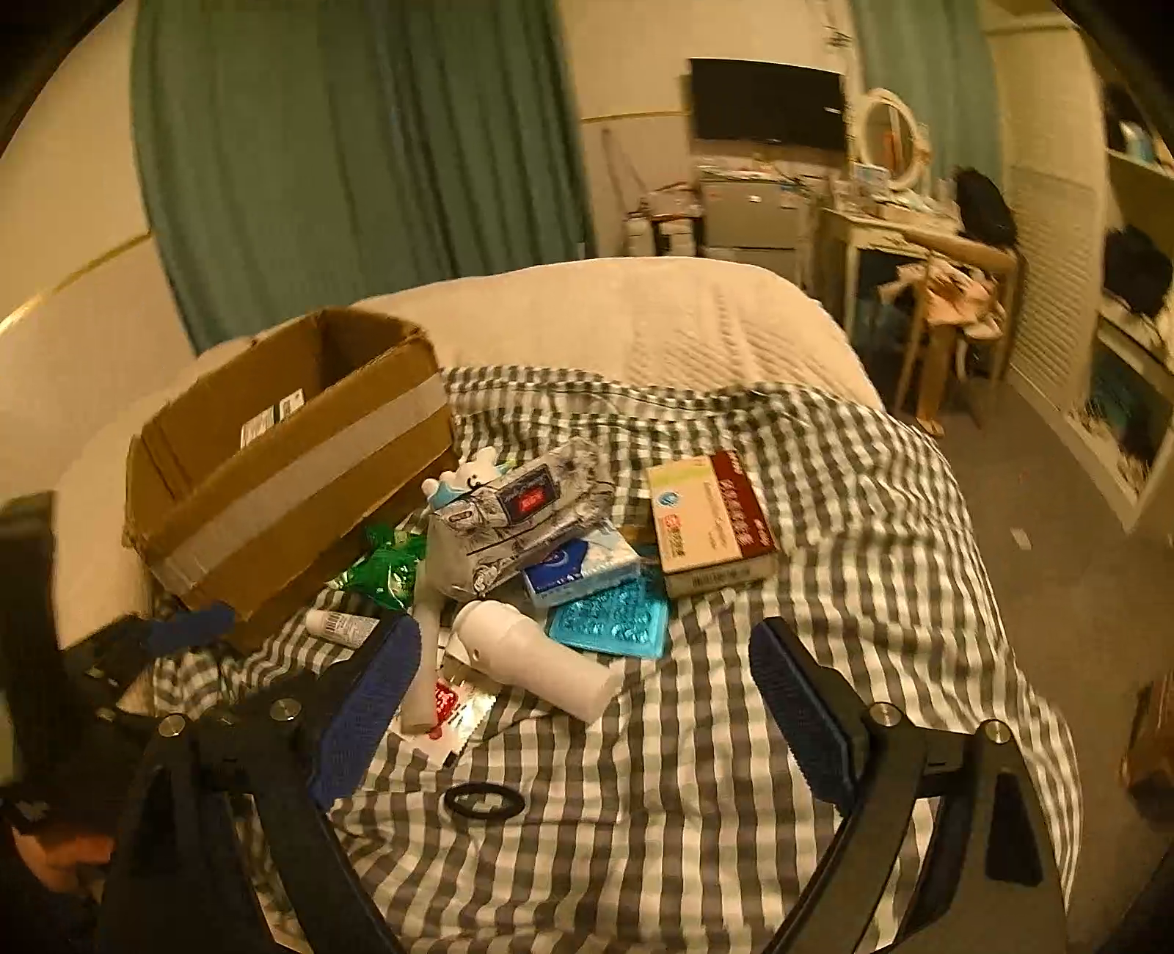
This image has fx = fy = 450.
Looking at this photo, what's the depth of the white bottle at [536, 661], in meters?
0.230 meters
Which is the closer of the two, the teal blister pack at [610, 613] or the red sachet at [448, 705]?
the red sachet
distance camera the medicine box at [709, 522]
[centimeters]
28.8 centimeters
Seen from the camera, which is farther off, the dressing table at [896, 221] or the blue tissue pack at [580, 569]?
the dressing table
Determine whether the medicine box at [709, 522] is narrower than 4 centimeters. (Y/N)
N
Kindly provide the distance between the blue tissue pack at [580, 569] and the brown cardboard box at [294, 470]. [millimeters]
205 millimeters
